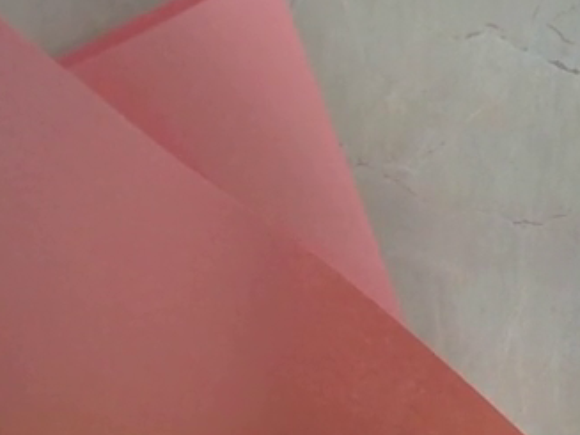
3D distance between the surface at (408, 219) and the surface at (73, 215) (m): 0.050
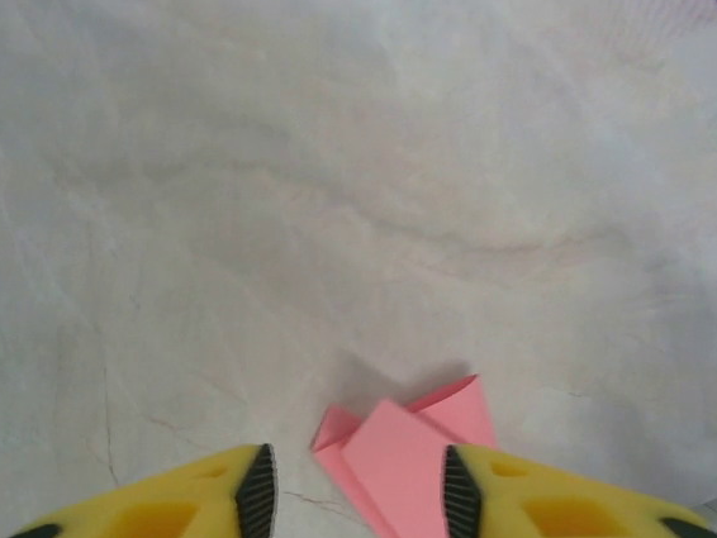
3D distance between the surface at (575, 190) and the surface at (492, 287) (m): 0.089
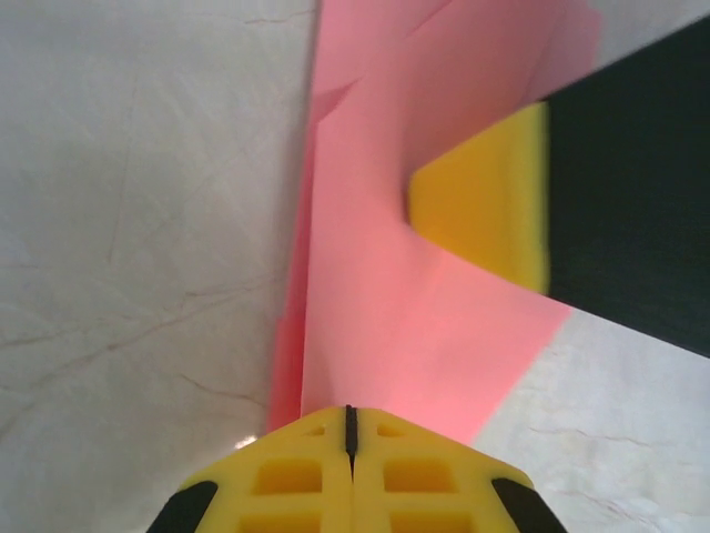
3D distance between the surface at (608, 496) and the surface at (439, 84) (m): 0.178
